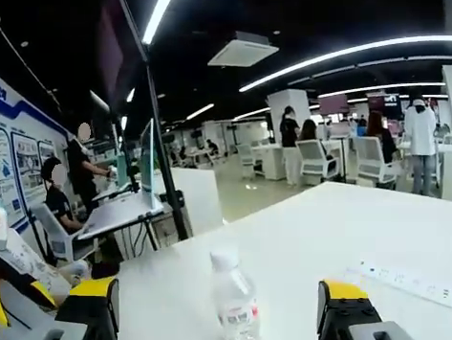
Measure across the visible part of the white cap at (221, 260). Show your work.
Actual size ~ 3.1 cm
Endpoints: (211, 260), (238, 260)
Apparent size = 238 - 211 = 27 px
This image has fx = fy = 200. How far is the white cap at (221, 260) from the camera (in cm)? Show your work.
Distance from the camera = focal length * actual size / apparent size = 200 * 3.1 / 27 = 23.0 cm
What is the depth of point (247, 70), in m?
3.80
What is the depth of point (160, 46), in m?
2.38
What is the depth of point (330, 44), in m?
2.46
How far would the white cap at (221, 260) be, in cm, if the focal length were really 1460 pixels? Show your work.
Distance from the camera = focal length * actual size / apparent size = 1460 * 3.1 / 27 = 167.6 cm
